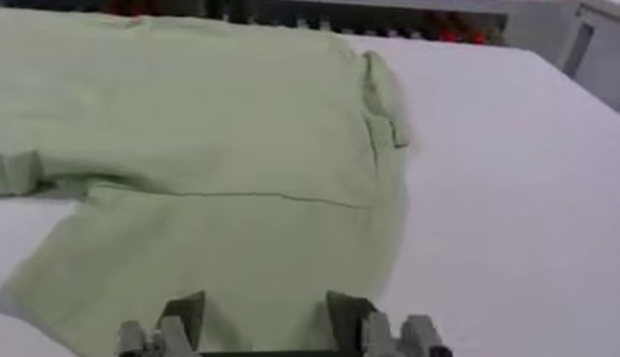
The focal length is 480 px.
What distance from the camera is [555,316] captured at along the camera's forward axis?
0.229 meters

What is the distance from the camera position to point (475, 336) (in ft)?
0.698

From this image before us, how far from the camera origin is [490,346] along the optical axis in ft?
0.687

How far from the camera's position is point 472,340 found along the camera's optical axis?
211 mm

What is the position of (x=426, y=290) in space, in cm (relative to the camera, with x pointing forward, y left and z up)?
(23.3, -5.5, -5.4)

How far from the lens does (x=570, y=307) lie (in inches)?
9.25

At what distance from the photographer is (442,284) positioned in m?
0.237

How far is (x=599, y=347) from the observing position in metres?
0.217

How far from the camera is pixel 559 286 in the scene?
0.247 meters

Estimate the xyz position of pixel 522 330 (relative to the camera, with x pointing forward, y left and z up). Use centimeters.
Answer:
(22.0, -9.5, -6.9)

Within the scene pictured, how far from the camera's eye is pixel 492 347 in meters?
0.209
